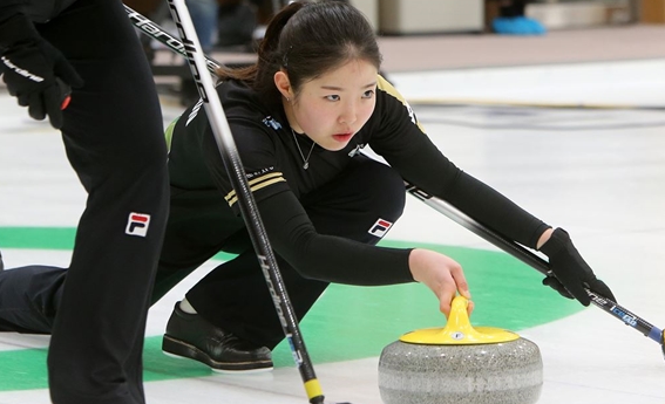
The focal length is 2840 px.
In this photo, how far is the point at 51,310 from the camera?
18.5ft

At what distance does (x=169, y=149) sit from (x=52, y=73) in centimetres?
195

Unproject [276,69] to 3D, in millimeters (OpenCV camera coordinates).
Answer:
(-102, -241, 5165)

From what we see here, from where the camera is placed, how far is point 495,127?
47.2 ft

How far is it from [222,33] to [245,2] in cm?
82

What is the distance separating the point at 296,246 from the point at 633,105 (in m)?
11.8

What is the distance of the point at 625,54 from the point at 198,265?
1573cm

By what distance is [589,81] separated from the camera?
64.0ft

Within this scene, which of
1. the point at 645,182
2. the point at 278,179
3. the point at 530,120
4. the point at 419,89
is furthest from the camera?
the point at 419,89

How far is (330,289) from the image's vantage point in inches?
276

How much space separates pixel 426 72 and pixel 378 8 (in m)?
8.23

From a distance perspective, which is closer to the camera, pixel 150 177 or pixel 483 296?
pixel 150 177

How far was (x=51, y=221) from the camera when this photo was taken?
9101mm

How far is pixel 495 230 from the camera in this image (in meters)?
5.47

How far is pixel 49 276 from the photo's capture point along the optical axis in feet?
18.8

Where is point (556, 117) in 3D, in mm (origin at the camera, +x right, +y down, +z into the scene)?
(1209, -456, 15322)

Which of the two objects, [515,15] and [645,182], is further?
[515,15]

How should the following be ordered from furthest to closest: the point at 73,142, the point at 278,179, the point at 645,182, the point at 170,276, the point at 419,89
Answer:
the point at 419,89, the point at 645,182, the point at 170,276, the point at 278,179, the point at 73,142

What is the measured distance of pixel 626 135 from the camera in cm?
1362

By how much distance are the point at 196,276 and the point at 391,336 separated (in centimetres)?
145

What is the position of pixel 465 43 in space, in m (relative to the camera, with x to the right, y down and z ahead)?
(1.13, -1.35, 24.28)

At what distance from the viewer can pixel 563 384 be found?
5195mm

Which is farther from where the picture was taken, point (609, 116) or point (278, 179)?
point (609, 116)
